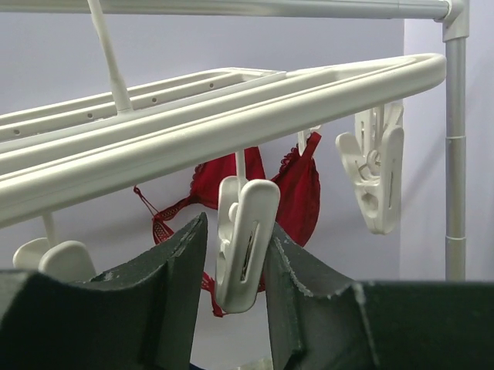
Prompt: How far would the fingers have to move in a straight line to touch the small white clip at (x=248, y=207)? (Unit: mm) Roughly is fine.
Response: 39

